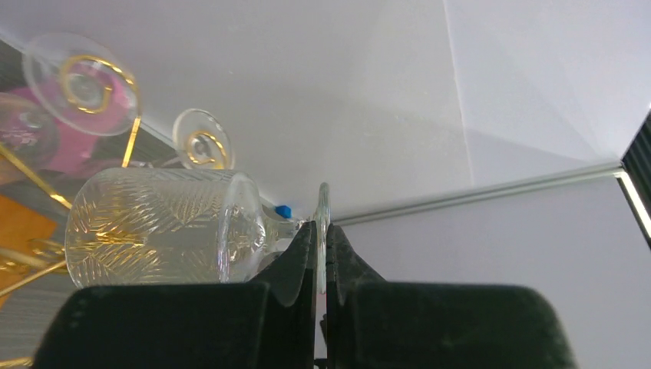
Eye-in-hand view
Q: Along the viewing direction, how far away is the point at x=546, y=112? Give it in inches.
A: 27.1 inches
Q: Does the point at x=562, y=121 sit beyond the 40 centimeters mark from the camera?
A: yep
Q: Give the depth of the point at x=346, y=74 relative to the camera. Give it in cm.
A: 58.5 centimeters
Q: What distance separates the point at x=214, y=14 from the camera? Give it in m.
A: 0.472 meters
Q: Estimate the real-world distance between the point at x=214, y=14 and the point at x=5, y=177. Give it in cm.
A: 36.0 centimeters
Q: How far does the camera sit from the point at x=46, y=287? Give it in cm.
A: 45.5 centimeters
